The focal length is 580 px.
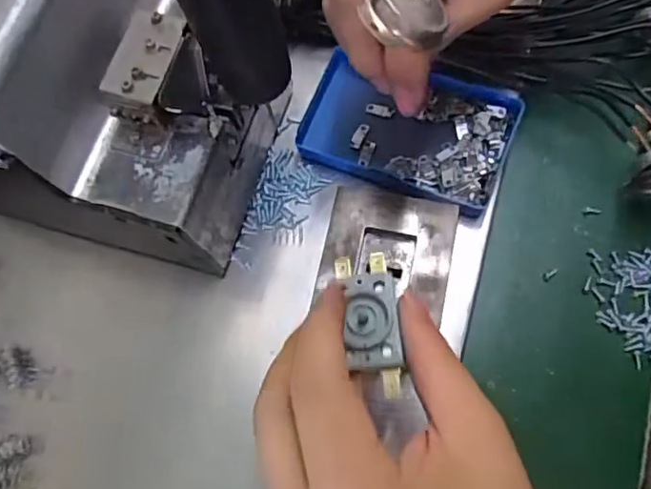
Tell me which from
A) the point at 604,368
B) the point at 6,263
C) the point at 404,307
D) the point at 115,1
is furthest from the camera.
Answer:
the point at 6,263

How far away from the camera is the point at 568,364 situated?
313 mm

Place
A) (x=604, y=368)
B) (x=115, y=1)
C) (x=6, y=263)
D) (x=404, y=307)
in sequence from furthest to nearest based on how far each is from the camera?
(x=6, y=263)
(x=604, y=368)
(x=115, y=1)
(x=404, y=307)

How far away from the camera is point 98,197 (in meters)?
0.257

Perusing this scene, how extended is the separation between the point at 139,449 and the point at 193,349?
5.9cm

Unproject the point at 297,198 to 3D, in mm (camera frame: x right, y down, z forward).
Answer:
(-16, -26, 332)

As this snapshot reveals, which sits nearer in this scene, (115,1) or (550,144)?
(115,1)

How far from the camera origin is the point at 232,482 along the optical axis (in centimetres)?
28.8

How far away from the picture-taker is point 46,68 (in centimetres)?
25.3

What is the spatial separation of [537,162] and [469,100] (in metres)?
0.059

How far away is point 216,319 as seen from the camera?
32.4 cm

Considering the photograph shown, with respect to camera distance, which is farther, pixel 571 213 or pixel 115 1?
pixel 571 213

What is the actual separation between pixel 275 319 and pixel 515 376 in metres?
0.134

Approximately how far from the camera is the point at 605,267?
0.326 m

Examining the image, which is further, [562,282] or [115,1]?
[562,282]

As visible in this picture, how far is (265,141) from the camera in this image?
34.3 centimetres

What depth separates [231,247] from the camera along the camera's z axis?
32.5 centimetres

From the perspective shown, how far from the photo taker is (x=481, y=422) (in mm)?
203

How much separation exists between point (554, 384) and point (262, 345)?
15.9cm

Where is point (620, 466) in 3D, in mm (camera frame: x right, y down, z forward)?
(152, 115, 298)

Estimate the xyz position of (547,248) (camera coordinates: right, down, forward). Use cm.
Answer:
(12.8, 0.2, 33.2)

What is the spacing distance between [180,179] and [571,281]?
0.221 meters

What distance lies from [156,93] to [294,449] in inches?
6.10
